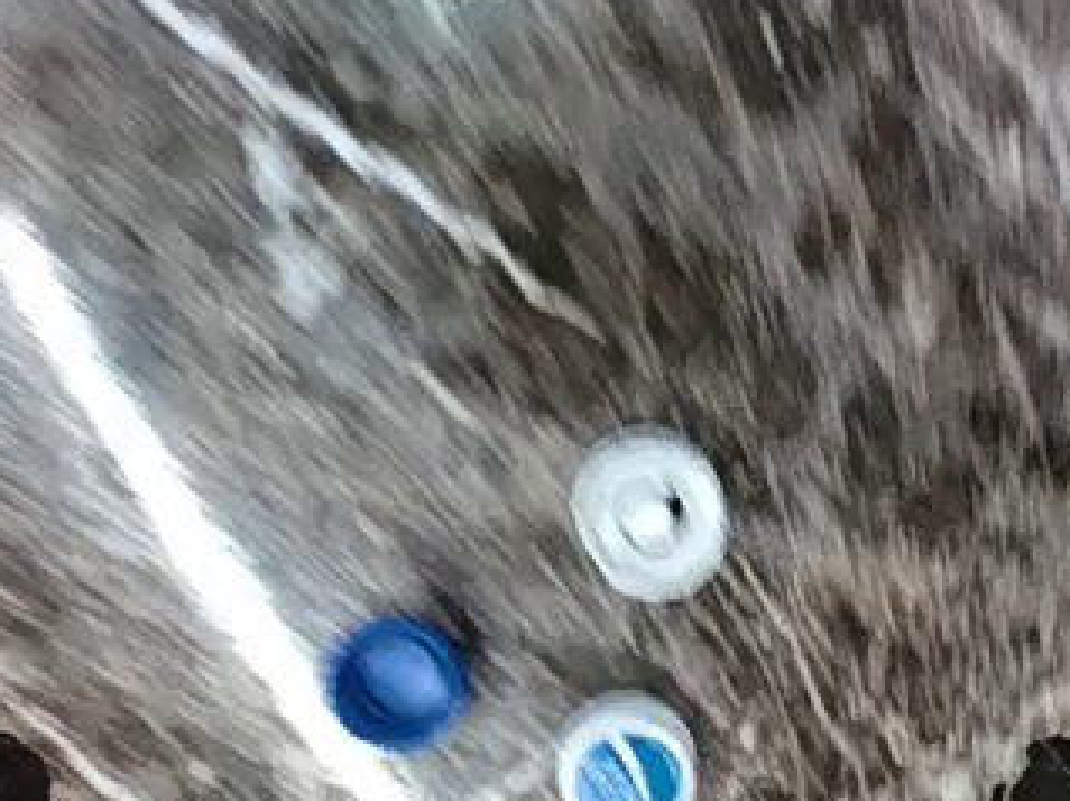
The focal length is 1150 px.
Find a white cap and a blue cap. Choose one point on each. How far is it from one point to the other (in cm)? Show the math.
White cap: pixel (647, 503), depth ≈ 23.0 cm
Blue cap: pixel (402, 688), depth ≈ 24.9 cm
Gap in the image plane ≈ 7.2 cm
Depth gap = 24.9 − 23.0 = 1.9 cm
Distance = √(gap in the image plane² + depth gap²) = √(7.2² + 1.9²) = 7.4 cm
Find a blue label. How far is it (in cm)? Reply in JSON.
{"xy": [627, 772], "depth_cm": 24.4}
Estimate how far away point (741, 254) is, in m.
0.26
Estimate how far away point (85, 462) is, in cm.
26.8
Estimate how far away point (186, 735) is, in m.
0.26
